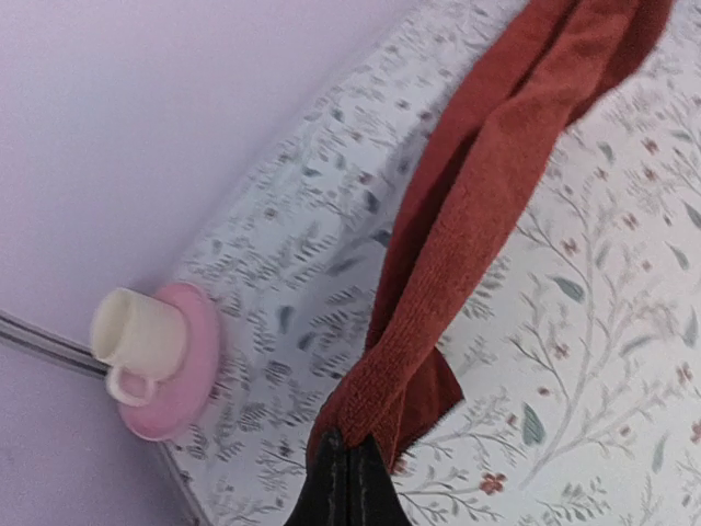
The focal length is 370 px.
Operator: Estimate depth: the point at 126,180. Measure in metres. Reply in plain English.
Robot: In camera coordinates, the point at 126,180 has a depth of 0.419 m.
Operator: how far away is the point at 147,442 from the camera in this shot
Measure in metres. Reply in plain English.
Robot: The point at 147,442 has a depth from the camera of 0.356 m.
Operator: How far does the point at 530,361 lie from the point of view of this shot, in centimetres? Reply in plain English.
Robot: Along the camera's viewing axis, the point at 530,361 is 23.8 cm out.
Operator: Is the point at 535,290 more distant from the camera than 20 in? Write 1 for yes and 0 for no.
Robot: 0
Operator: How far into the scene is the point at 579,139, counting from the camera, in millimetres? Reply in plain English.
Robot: Looking through the camera, the point at 579,139 is about 288 mm away.
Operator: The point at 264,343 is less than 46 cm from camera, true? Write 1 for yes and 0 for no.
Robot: 1
